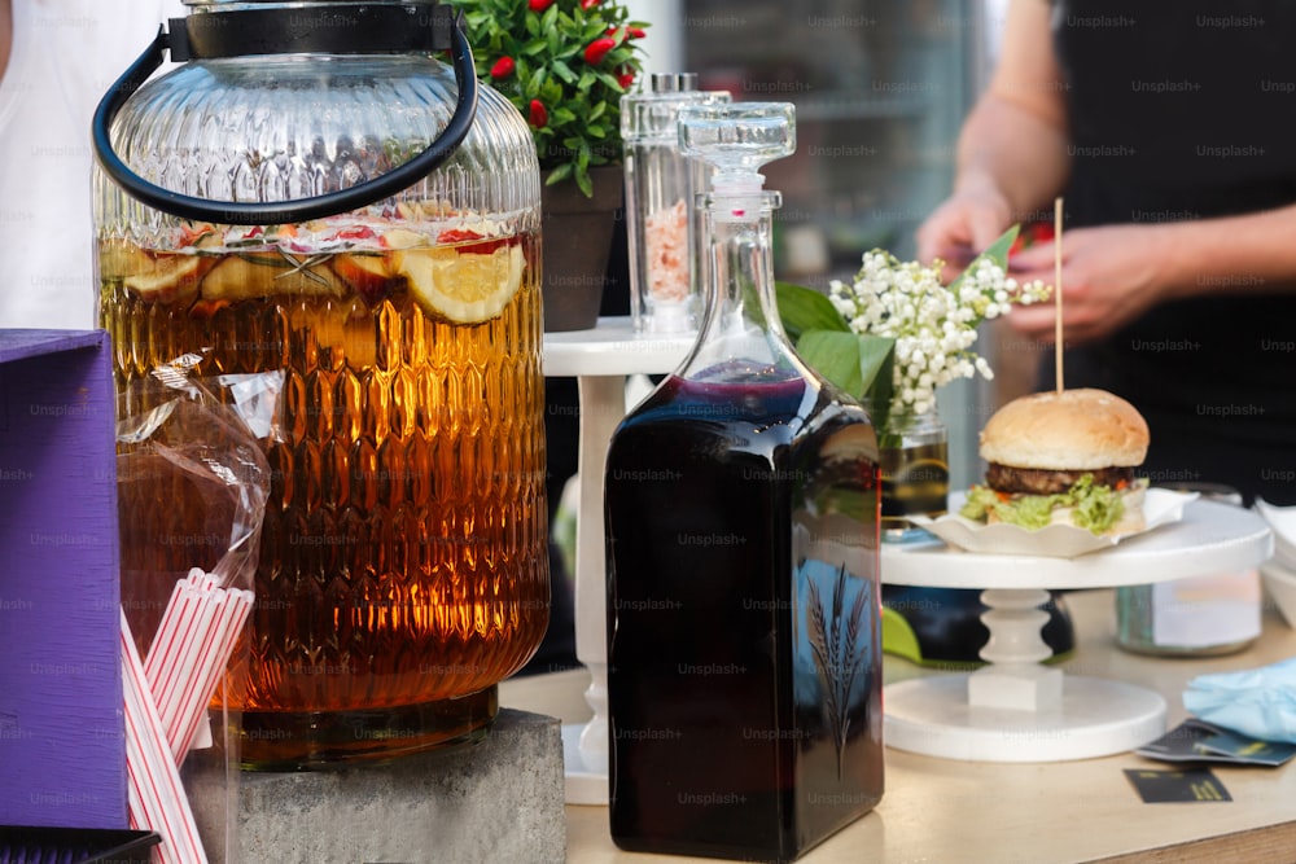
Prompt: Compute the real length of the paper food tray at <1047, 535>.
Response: 0.15m.

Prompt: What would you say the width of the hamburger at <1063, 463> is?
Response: 0.11m.

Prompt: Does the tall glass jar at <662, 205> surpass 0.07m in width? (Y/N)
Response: N.

